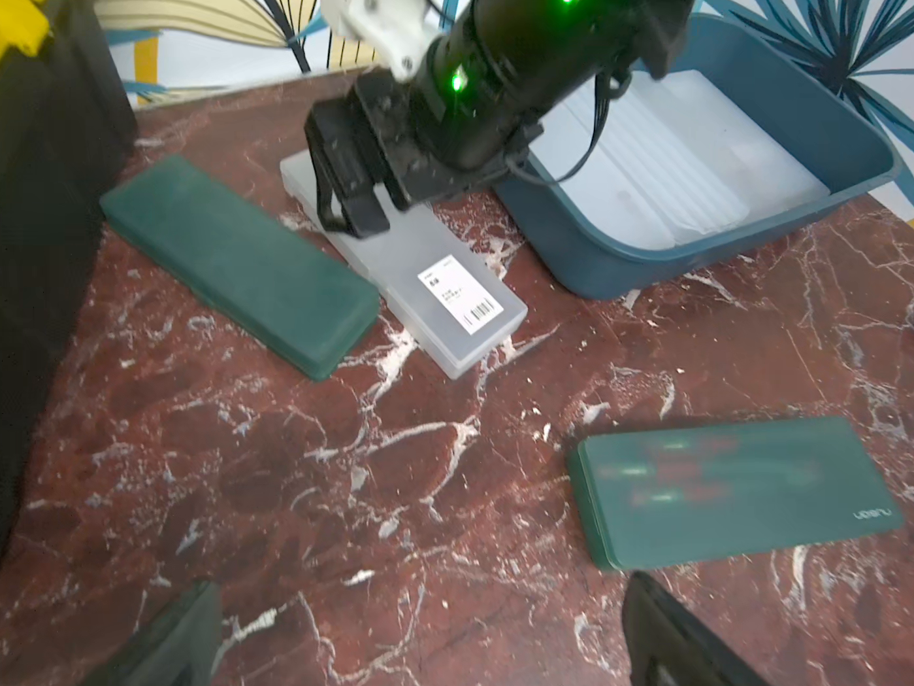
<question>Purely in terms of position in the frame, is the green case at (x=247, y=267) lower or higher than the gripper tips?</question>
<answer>Higher.</answer>
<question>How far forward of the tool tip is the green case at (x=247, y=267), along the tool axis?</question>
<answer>0.220 metres.</answer>
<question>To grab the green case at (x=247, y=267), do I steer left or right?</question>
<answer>Left.</answer>
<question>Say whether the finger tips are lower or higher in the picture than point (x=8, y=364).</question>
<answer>Lower.</answer>
